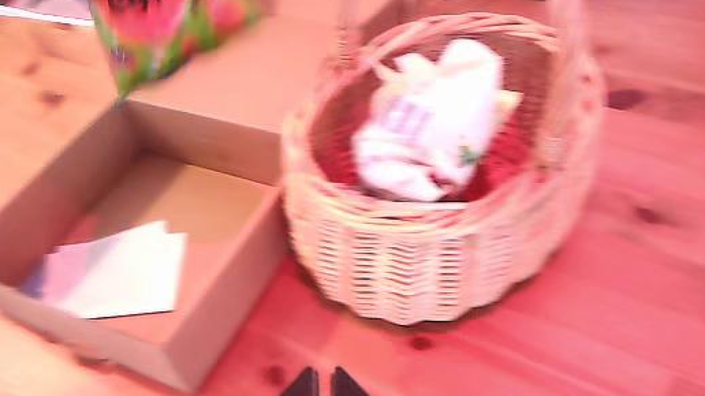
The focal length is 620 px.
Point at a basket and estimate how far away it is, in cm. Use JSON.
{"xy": [403, 261], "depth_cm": 36.0}
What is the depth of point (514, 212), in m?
0.340
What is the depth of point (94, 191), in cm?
55.1
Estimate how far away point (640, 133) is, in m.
0.514
